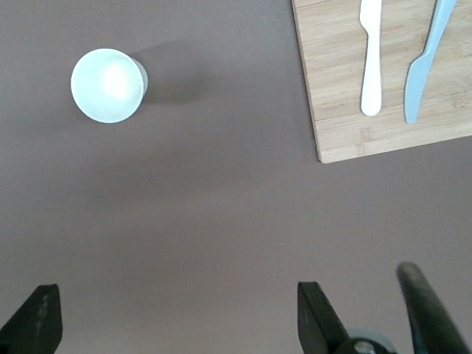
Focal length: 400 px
**Suppose the picture is shown in a mirror. Does the cup then appear on the right?**
yes

**To blur out the cup for privacy, which half of the image should I blur, right or left?**
left

